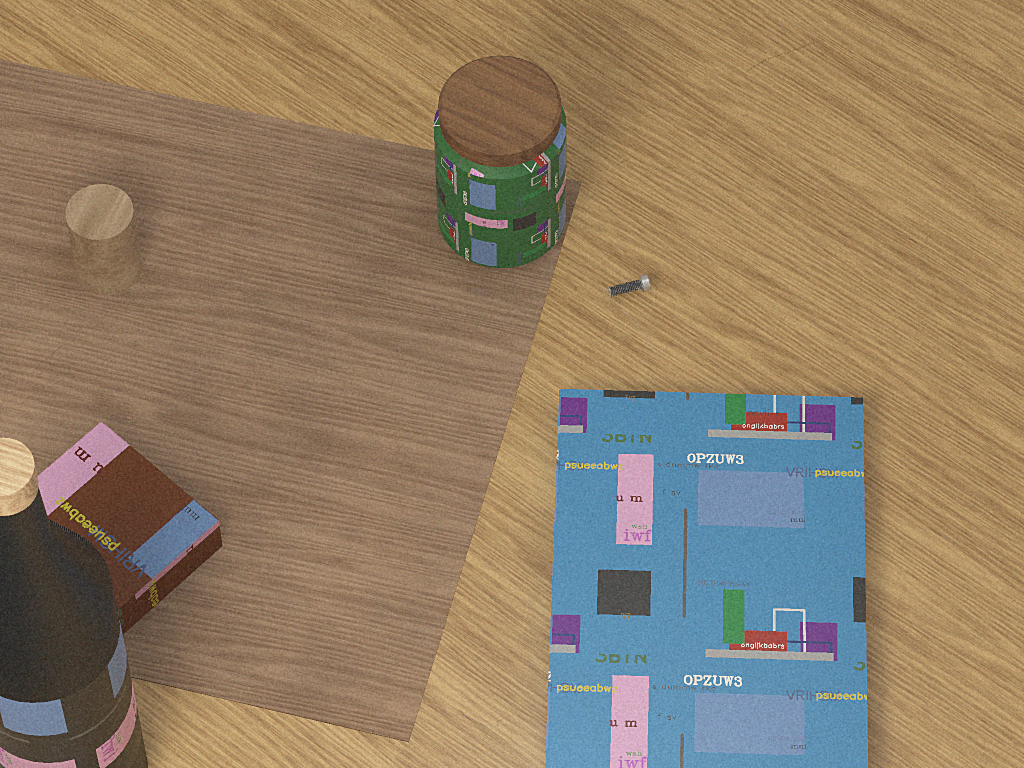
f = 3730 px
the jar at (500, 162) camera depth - 2.0 m
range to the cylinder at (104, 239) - 2.0 m
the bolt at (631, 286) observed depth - 2.0 m
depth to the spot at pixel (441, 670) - 1.9 m
